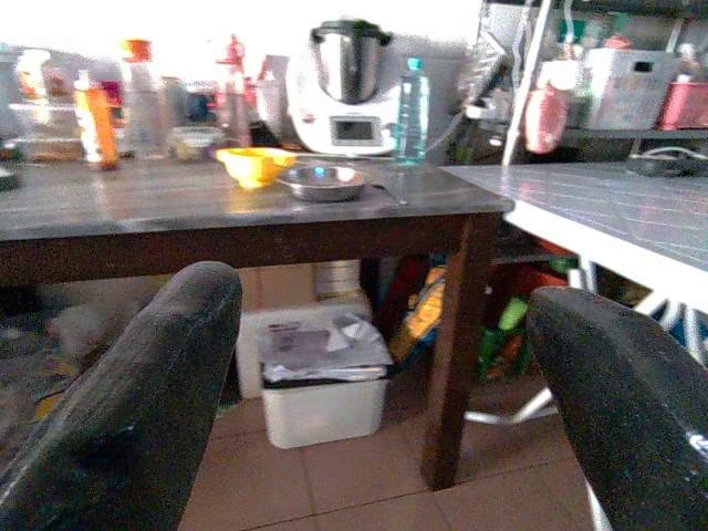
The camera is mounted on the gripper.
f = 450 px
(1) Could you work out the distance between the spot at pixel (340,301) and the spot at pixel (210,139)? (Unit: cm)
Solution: 56.9 cm
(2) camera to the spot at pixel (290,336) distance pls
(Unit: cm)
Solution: 119.7 cm
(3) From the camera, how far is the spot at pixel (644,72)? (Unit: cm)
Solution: 112.3 cm
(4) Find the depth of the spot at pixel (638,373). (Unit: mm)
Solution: 67 mm
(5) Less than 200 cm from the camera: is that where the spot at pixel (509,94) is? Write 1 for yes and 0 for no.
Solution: 1
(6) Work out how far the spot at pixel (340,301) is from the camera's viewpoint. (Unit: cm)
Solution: 130.5 cm
